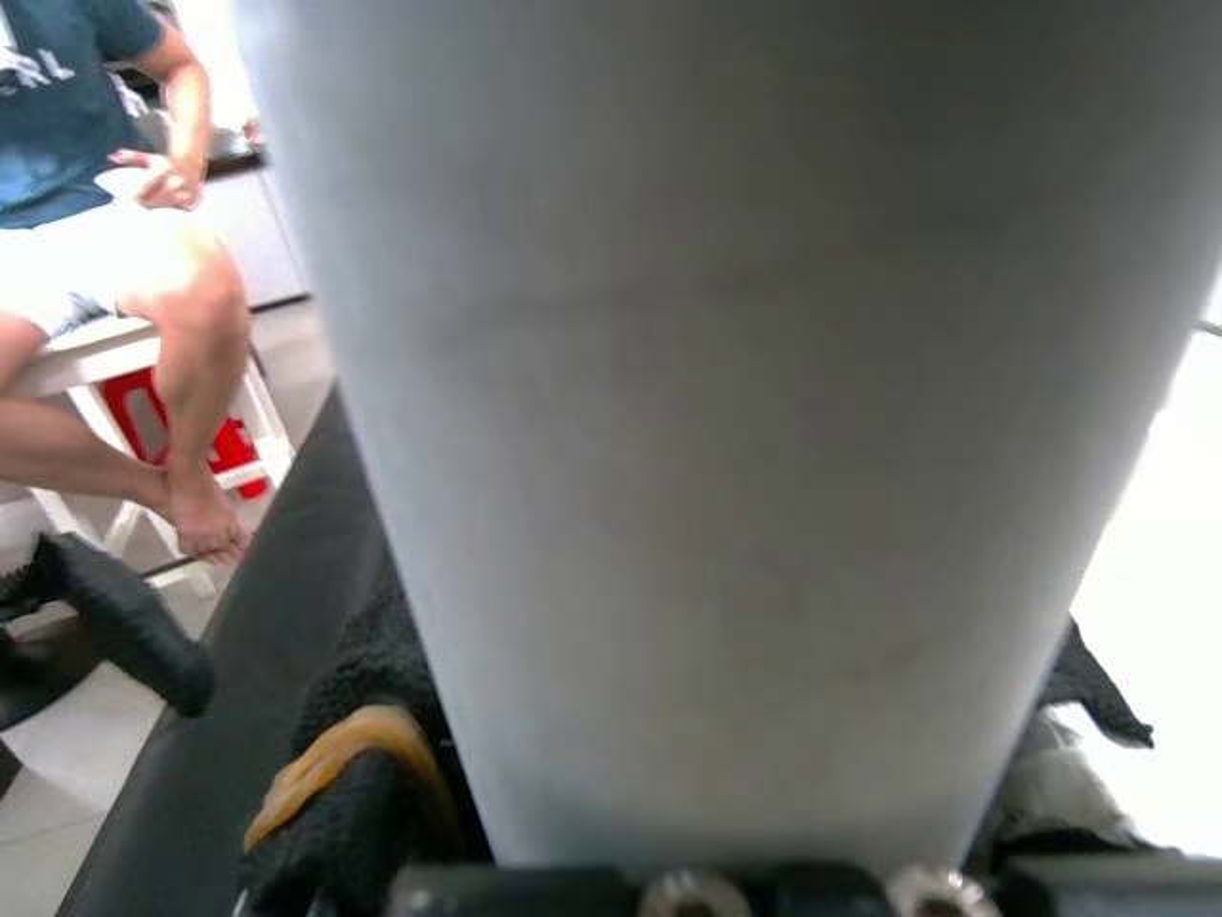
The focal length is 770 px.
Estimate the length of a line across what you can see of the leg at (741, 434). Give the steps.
True span ≈ 6.2 cm
Edges: (356, 434), (1146, 434)
Span in the image = 1146 - 356 = 790 px
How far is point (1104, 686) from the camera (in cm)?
7.3
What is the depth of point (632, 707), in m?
0.06
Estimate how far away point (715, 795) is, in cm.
6.8
